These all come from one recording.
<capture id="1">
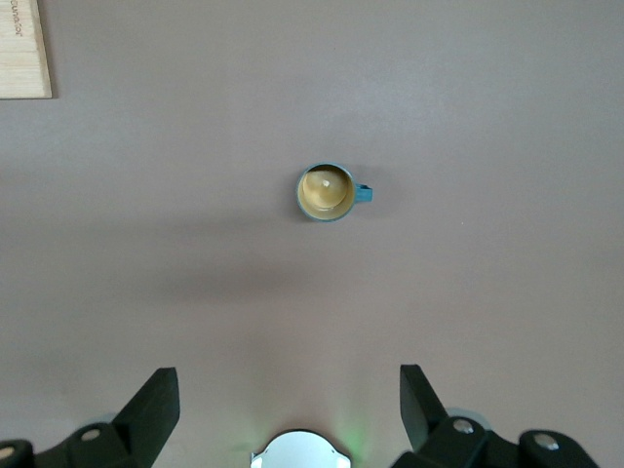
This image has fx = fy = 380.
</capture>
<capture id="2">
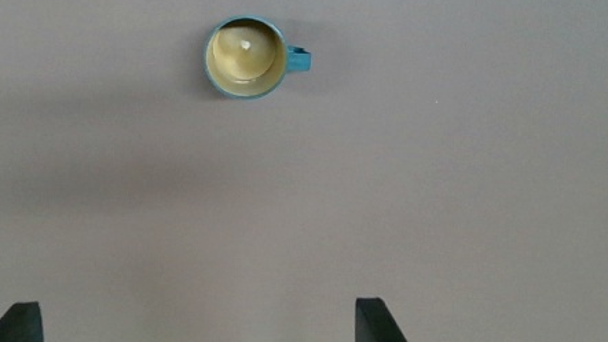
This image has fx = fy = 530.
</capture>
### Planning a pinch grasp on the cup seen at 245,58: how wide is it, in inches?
3.5 in.

